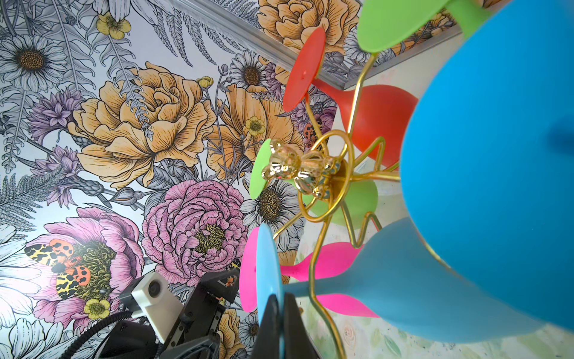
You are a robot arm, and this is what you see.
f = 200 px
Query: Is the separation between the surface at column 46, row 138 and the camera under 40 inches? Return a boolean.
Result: true
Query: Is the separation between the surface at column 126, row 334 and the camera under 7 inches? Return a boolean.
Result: false
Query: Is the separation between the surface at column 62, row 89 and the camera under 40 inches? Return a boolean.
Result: true
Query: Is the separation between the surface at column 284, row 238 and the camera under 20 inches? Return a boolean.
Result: false
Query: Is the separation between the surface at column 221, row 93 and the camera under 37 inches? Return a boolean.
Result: true
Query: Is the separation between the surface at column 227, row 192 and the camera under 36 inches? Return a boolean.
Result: true
